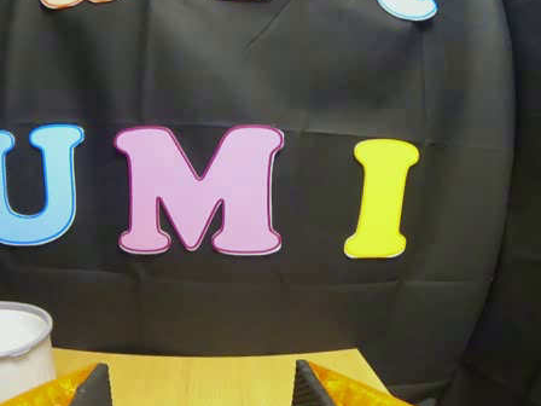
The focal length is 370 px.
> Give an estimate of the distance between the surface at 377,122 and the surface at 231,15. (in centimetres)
Looks like 36.9 centimetres.
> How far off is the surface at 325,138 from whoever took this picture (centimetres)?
It's 69.2 centimetres away.
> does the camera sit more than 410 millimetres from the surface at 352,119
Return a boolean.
true
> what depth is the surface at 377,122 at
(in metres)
About 0.700 metres.
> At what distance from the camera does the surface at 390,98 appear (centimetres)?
About 69.3 centimetres from the camera.
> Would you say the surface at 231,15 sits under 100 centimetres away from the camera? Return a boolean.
true
